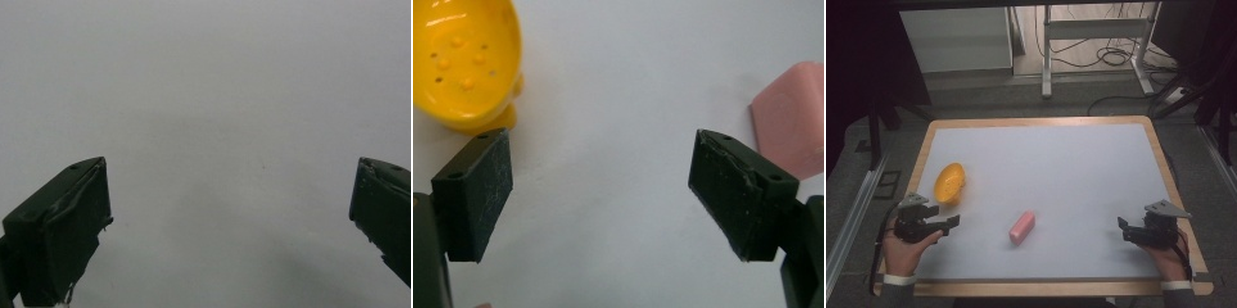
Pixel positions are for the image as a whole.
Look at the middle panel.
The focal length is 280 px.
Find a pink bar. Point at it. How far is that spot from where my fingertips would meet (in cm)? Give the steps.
Where the fingertips would meet: at (596, 142), depth: about 10.8 cm
Pink bar: at (805, 118), depth: about 18.1 cm
Forward = object depth - fingertip depth = 18.1 - 10.8 = 7.3 cm
Right of the fingertips: about 14.0 cm
Down from the fingertips: about -1.9 cm
Total distance = sqrt(forward^2 + right^2 + down^2) = sqrt(7.3^2 + 14.0^2 + (-1.9)^2) = 15.9 cm
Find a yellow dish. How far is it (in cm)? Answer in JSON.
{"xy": [449, 61], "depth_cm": 17.6}
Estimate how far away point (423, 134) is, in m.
0.174
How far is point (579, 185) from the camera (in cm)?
17.9
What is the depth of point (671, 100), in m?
0.228
